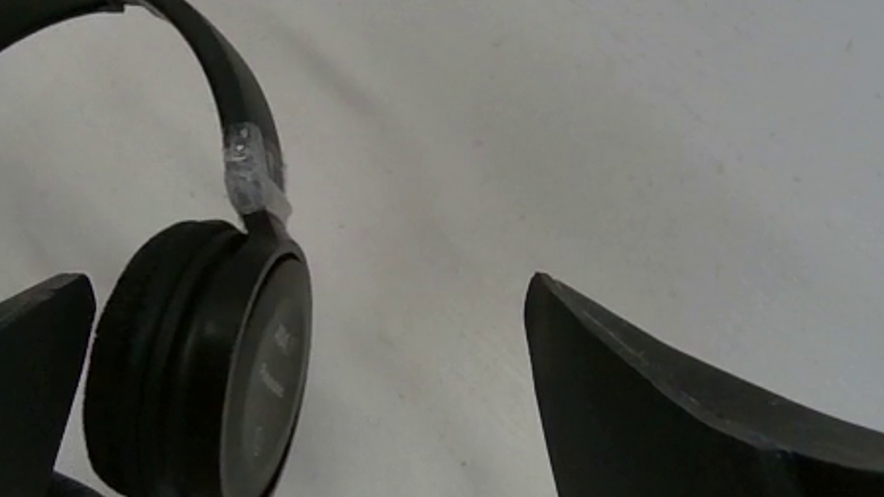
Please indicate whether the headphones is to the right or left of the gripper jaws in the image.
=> left
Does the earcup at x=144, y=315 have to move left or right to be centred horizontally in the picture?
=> right
